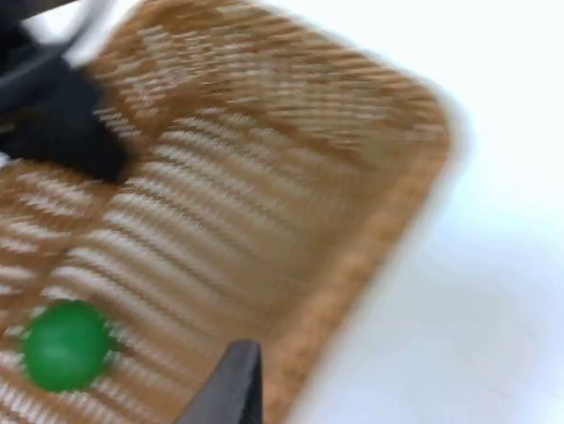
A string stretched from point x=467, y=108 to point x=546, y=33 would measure 129 millimeters.
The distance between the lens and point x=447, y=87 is 546 millimeters.
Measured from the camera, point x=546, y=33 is 574 millimeters away.
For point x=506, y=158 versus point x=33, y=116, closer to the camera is point x=33, y=116.
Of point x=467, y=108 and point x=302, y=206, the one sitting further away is point x=467, y=108.
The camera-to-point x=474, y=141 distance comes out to 518 millimeters.
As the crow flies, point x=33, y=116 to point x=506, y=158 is 389 millimeters.
